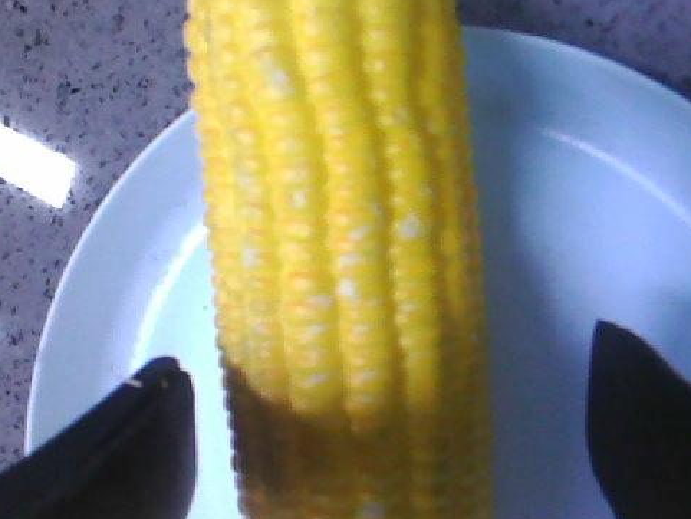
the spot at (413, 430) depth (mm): 116
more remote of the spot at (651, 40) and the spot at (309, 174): spot at (651, 40)
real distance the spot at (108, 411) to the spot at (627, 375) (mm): 71
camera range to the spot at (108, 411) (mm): 97
